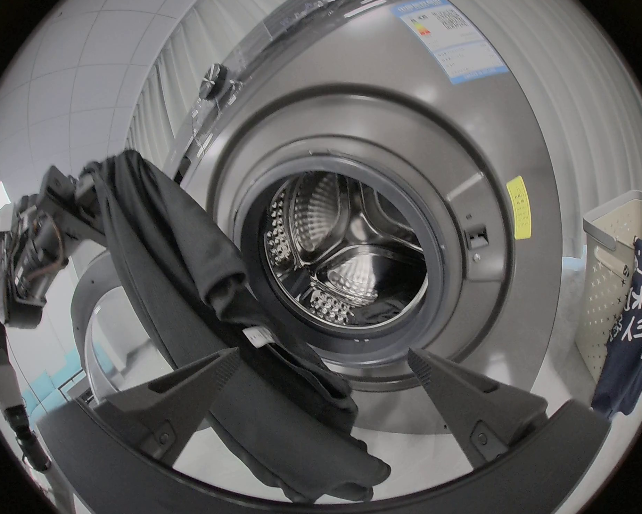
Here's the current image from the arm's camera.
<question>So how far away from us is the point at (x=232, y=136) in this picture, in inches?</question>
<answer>8.0 in.</answer>
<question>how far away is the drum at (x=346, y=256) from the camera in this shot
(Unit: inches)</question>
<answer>Approximately 21.2 in.</answer>
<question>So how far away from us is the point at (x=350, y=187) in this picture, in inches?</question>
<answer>Somewhere near 17.6 in.</answer>
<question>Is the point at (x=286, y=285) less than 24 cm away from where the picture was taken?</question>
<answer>No.</answer>
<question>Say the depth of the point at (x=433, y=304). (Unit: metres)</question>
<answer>0.177 m.</answer>
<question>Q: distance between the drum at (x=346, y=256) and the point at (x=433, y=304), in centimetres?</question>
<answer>About 36.8 cm, straight-line.</answer>
